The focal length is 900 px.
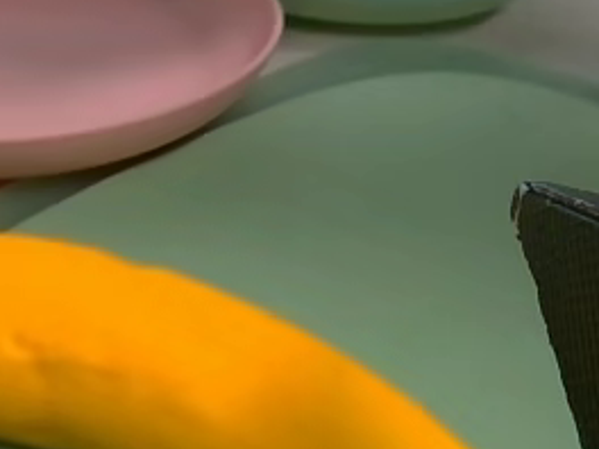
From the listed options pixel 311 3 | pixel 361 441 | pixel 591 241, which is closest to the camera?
pixel 591 241

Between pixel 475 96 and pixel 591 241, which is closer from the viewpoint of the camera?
pixel 591 241

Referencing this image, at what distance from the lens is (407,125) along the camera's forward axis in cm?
30.9

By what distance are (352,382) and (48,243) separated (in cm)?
7.0

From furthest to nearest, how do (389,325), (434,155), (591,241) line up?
(434,155)
(389,325)
(591,241)

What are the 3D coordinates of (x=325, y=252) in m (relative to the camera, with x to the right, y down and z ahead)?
(0.006, 0.007, 0.247)

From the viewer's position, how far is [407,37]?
0.38 metres

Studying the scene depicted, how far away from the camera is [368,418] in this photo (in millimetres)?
159

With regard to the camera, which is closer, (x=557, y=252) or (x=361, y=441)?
(x=557, y=252)

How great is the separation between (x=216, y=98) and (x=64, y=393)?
135 mm

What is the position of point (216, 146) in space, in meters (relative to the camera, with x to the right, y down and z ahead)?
(-0.026, -0.025, 0.283)

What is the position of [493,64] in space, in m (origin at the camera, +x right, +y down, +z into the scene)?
(0.074, -0.063, 0.359)

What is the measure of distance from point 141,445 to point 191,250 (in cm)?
8.4

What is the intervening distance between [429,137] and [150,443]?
0.17m

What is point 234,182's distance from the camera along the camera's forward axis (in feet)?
0.88

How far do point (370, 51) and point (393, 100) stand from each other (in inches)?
1.76

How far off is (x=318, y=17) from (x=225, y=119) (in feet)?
0.32

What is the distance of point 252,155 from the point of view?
28.1cm

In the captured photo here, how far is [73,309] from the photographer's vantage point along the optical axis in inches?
6.67

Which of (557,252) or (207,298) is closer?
(557,252)

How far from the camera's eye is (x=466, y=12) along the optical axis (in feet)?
1.26

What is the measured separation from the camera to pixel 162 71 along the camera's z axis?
1.040ft

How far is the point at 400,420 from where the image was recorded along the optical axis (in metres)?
0.16
